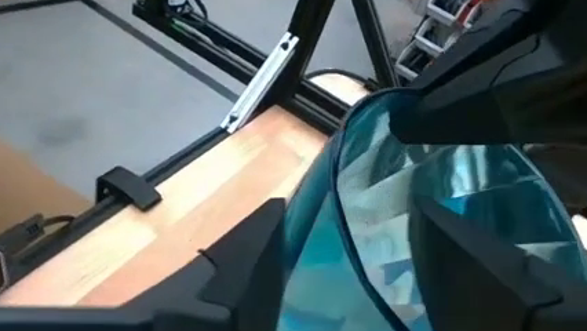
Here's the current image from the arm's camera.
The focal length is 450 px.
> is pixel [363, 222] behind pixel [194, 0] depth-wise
no
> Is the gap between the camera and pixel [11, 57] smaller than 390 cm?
yes
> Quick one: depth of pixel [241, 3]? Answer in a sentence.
In this image, the depth of pixel [241, 3] is roughly 287.1 cm.
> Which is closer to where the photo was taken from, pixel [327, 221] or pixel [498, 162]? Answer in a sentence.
Checking pixel [327, 221] against pixel [498, 162], the one with less depth is pixel [327, 221].
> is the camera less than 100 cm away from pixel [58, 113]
no
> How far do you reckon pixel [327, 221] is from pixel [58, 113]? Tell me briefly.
Straight-line distance, pixel [327, 221] to pixel [58, 113]: 169.9 cm.
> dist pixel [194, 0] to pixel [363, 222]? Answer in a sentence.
Pixel [194, 0] and pixel [363, 222] are 64.1 cm apart.
